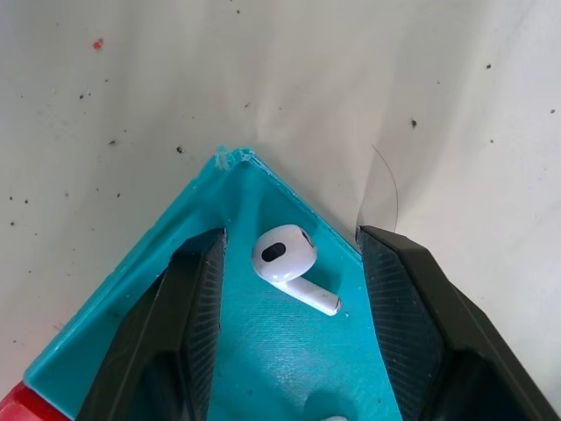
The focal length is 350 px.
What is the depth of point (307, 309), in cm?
11.2
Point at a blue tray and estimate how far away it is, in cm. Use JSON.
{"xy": [293, 363], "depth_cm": 11.8}
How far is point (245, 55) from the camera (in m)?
0.09
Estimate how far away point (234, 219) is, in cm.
10.2
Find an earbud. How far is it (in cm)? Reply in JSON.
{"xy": [285, 253], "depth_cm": 9.3}
